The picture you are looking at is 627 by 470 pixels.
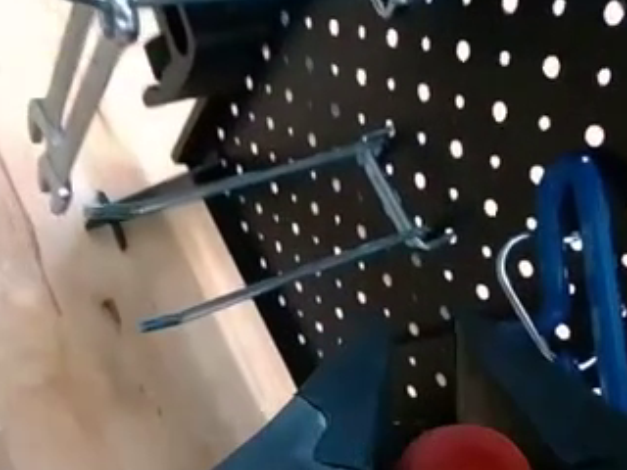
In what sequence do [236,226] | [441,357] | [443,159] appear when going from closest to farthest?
1. [443,159]
2. [441,357]
3. [236,226]

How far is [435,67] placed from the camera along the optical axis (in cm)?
23.0

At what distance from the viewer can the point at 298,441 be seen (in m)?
0.065

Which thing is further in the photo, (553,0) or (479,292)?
(479,292)

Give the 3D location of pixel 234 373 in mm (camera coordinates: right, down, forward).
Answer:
(-46, 82, 384)

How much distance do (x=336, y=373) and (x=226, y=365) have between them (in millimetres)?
314

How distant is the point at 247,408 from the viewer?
379mm

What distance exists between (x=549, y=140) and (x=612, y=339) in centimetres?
6.8

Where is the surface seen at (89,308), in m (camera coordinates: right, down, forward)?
(-0.123, 0.041, 0.363)

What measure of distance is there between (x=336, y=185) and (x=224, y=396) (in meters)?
0.151

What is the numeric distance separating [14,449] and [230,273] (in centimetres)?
15.2

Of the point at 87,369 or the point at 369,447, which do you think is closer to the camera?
the point at 369,447

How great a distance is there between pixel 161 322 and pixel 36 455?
9.1 cm

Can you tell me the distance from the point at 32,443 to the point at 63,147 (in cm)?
17.0

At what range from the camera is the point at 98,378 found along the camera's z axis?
349 mm

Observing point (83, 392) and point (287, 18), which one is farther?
point (83, 392)

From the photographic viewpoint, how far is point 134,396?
354 millimetres

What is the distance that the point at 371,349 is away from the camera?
0.090 m

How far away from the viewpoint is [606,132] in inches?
7.18

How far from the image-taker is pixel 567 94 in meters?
0.190

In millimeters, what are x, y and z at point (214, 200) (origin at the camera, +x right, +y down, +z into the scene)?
(-60, -21, 397)

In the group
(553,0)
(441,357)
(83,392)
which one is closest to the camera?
(553,0)

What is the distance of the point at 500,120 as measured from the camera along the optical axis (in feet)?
0.699
